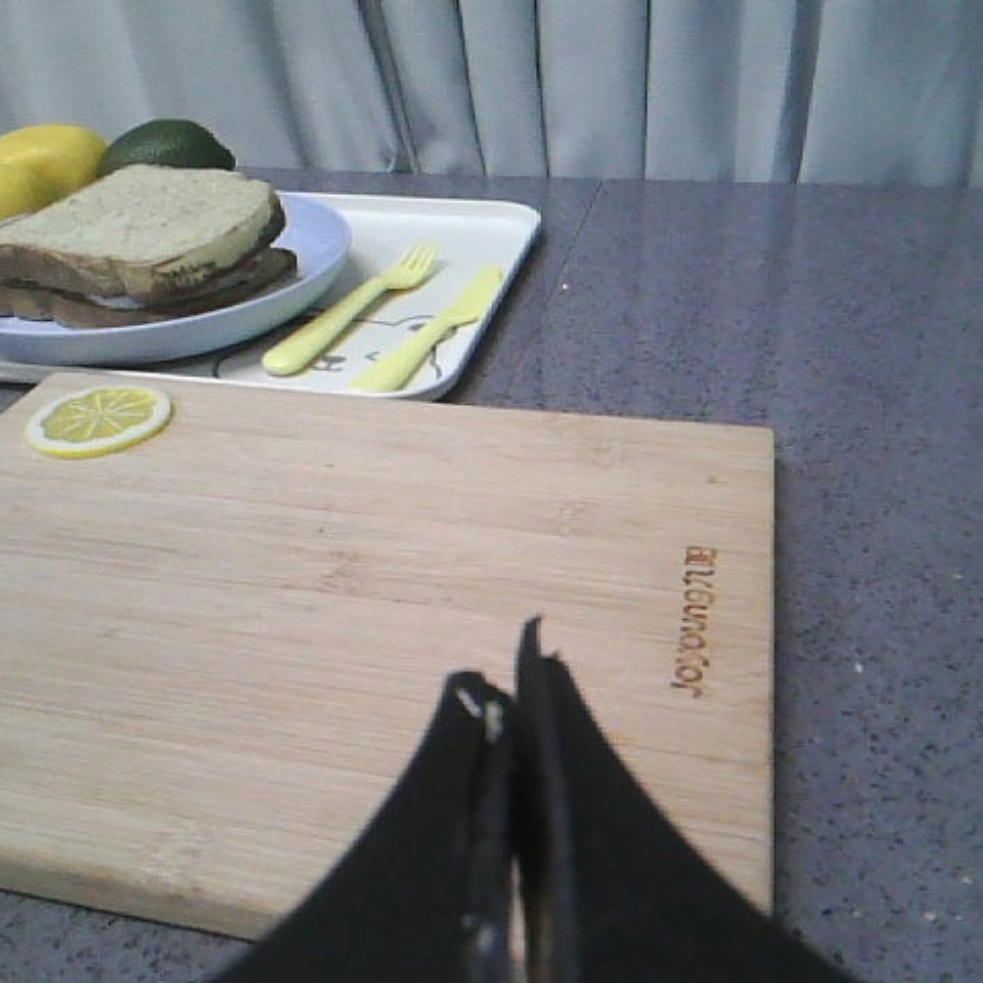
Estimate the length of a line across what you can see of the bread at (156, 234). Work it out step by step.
Real span ≈ 13.8 cm
Opposite edges: (6, 223), (270, 243)
Span in the image = √((270 - 6)² + (243 - 223)²) = 265 px
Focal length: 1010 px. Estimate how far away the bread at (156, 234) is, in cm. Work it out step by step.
Depth = focal length × real span / span in the image = 1010 × 13.8 / 265 = 52.6 cm
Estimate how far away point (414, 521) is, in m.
0.36
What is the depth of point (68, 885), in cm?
25.3
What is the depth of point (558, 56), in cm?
70.8
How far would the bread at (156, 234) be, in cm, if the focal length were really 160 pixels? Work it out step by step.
Depth = focal length × real span / span in the image = 160 × 13.8 / 265 = 8.3 cm
